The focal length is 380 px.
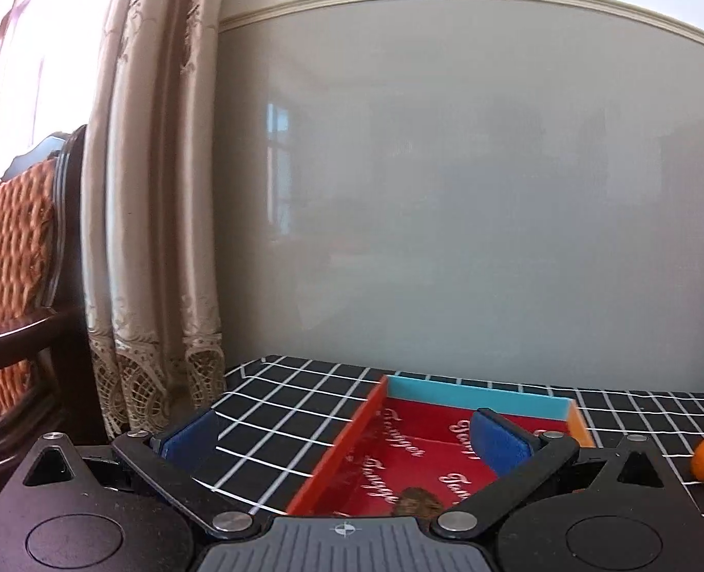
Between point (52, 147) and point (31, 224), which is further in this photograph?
point (52, 147)

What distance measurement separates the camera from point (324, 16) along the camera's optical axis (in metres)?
0.49

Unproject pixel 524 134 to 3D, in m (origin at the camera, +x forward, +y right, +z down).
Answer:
(0.442, 0.226, -0.203)

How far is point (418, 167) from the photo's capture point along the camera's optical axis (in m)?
0.49

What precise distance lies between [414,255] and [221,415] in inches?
12.41

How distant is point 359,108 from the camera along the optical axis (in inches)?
19.74

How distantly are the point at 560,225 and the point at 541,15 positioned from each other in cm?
31.5

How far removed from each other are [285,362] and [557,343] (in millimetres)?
374

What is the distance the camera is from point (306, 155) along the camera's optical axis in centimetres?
53.5

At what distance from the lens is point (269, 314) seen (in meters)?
0.59

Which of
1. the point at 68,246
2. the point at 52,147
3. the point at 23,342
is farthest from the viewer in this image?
the point at 52,147

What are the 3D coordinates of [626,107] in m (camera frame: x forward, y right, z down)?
(0.386, 0.376, -0.256)

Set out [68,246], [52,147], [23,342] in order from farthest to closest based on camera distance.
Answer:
[52,147]
[68,246]
[23,342]

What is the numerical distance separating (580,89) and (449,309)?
0.37 m

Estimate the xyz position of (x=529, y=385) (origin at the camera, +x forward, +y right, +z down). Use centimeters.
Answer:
(44.3, 22.8, 12.4)

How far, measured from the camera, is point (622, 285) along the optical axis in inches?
16.81

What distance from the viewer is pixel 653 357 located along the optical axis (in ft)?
1.38

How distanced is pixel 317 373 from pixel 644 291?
46.4 centimetres

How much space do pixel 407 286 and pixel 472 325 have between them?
0.10 meters

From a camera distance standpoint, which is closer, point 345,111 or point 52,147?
point 345,111

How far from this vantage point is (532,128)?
436 millimetres

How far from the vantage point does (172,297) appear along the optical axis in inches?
20.79

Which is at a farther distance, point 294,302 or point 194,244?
point 294,302
